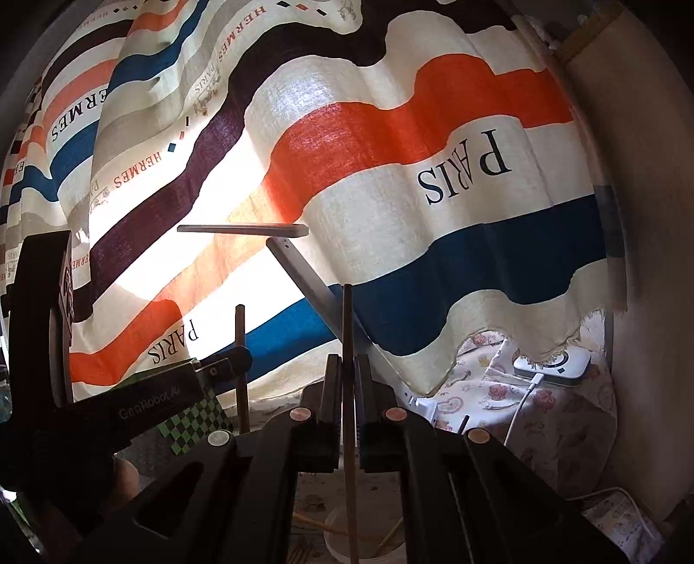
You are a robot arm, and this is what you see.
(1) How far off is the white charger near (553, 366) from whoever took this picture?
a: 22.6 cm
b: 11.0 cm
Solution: a
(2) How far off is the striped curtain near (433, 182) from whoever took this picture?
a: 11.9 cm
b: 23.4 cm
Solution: b
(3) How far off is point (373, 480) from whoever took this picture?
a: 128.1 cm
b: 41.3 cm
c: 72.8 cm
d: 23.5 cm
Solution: d
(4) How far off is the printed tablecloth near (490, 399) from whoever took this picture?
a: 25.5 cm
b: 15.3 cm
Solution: a
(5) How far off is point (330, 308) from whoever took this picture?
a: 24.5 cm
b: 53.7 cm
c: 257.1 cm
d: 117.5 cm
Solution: a
